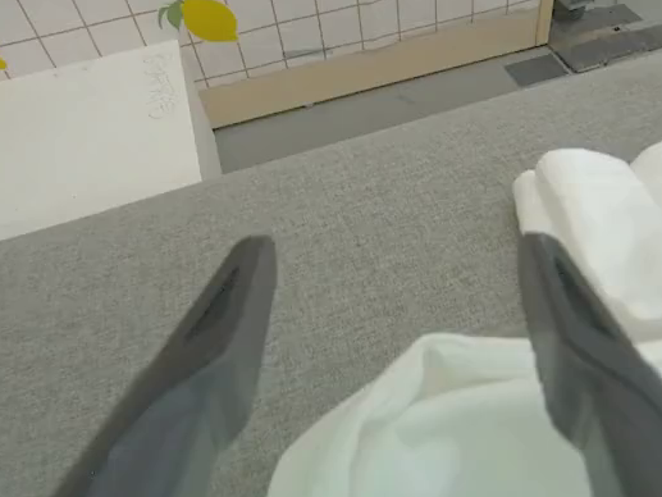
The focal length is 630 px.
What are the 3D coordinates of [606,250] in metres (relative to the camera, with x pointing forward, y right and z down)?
(0.184, 0.084, 0.001)

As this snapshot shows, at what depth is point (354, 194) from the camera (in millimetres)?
235

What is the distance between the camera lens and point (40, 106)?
0.664 meters

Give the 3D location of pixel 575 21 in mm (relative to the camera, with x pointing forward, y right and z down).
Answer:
(868, 356, -332)

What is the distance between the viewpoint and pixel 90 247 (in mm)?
239

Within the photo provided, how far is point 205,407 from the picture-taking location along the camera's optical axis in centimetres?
7.9

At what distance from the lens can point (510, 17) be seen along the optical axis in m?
0.795

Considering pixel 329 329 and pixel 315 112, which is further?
pixel 315 112

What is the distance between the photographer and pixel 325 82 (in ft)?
2.630

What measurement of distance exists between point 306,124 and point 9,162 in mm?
354

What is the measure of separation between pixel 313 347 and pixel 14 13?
0.611 metres

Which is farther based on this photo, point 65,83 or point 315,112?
point 315,112

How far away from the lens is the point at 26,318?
0.218 m

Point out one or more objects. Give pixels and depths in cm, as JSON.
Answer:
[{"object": "white box", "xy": [80, 138], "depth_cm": 62.2}]

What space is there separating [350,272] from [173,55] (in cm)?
55.4

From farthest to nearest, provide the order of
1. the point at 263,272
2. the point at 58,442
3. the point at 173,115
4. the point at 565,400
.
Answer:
the point at 173,115
the point at 58,442
the point at 263,272
the point at 565,400

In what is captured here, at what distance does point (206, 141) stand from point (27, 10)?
220 mm

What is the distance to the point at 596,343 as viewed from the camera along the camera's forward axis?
0.079m
